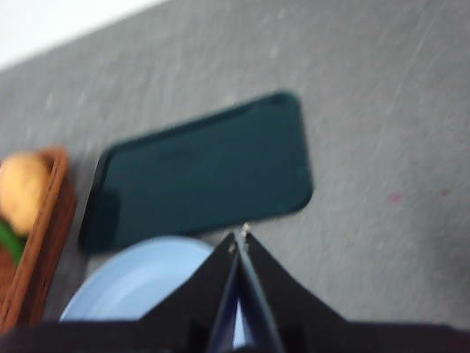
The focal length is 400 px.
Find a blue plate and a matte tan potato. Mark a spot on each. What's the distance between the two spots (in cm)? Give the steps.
Blue plate: pixel (140, 275), depth: about 38.1 cm
Matte tan potato: pixel (23, 177), depth: about 43.6 cm
Gap in the image plane: about 16.6 cm
Depth gap = 43.6 - 38.1 = 5.5 cm
Straight-line distance = sqrt(gap in the image plane^2 + depth gap^2) = sqrt(16.6^2 + 5.5^2) = 17.5 cm
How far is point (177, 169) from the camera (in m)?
0.446
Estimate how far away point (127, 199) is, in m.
0.453
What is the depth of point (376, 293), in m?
0.297
